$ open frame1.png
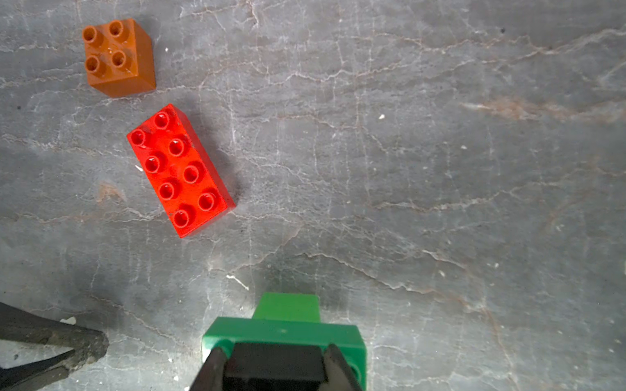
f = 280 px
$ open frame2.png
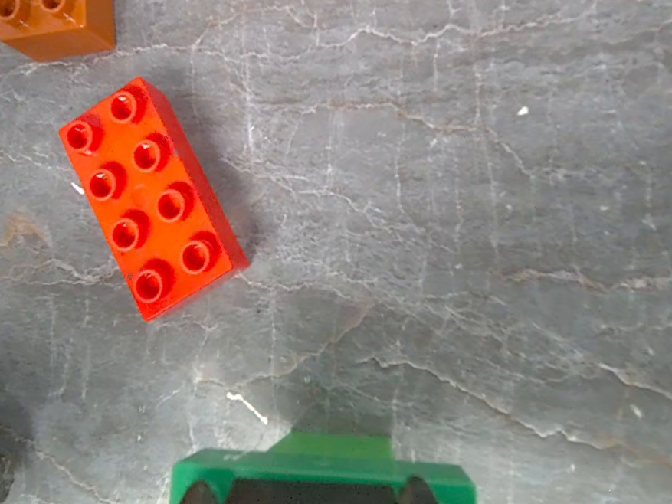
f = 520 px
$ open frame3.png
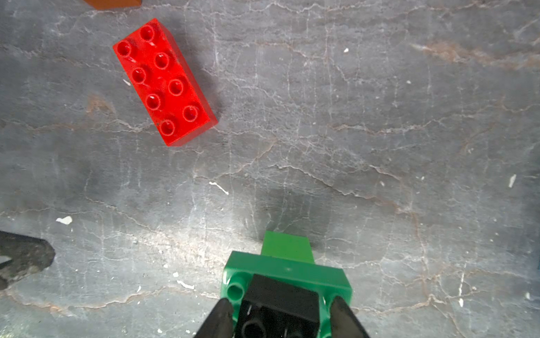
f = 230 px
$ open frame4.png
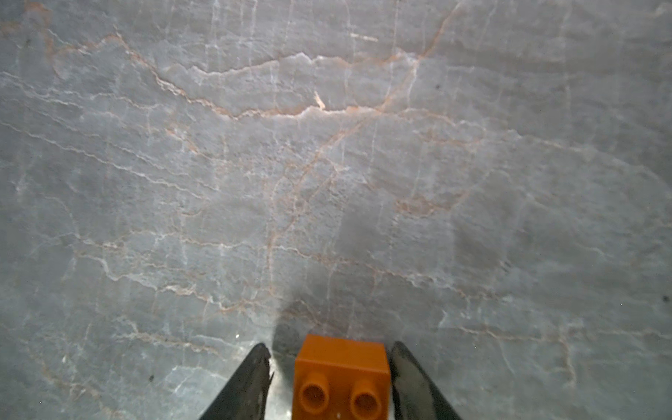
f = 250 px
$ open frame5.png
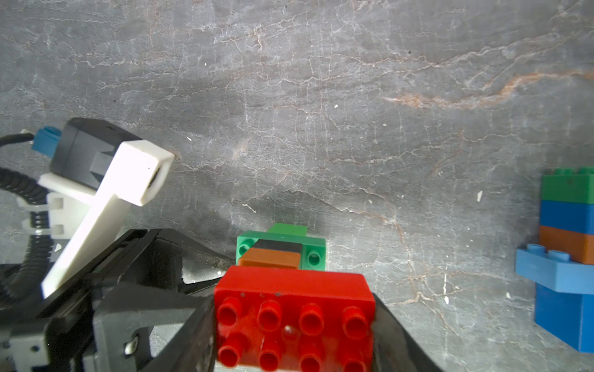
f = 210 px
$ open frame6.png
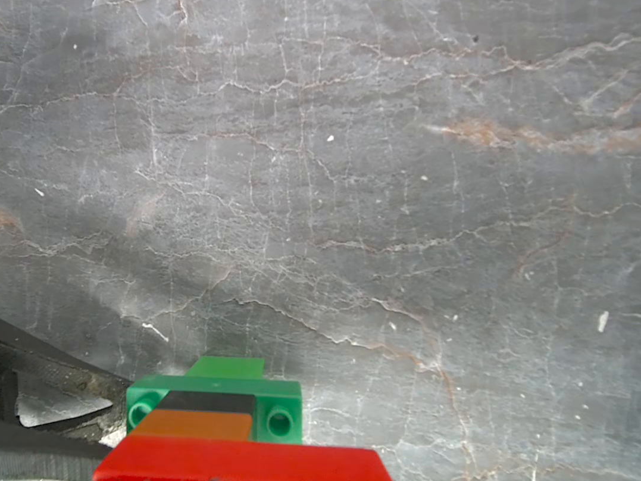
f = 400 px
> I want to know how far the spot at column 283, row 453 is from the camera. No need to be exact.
9 centimetres.
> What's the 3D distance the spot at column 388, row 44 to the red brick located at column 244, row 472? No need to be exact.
19 centimetres.
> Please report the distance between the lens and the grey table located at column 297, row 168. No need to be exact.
20 centimetres.
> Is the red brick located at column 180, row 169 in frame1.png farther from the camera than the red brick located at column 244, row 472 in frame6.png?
Yes.
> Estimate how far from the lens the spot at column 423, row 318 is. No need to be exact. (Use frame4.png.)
10 centimetres.
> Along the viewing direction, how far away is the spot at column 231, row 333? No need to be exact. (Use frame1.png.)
10 centimetres.
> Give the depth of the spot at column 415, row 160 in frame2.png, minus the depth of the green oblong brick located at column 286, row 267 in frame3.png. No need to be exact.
5 centimetres.
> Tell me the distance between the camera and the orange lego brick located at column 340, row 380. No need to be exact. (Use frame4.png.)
8 centimetres.
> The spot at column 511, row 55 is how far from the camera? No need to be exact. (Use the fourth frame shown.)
10 centimetres.
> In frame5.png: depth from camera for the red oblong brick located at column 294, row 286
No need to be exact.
9 centimetres.
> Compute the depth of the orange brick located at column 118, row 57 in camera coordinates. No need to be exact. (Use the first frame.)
14 centimetres.
